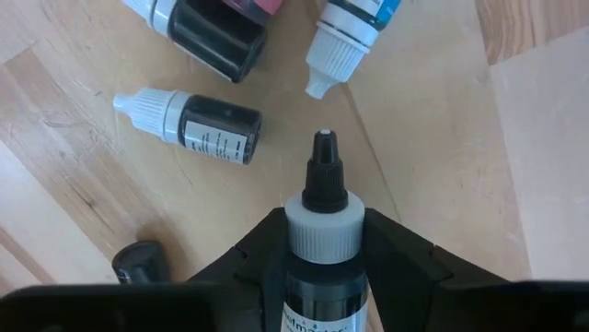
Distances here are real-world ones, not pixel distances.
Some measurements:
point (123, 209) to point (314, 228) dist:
9.1 cm
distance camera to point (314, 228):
9.2 cm
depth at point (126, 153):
12.0 cm
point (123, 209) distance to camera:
13.2 cm
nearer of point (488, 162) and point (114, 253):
Point (488, 162)
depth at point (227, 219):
13.0 cm
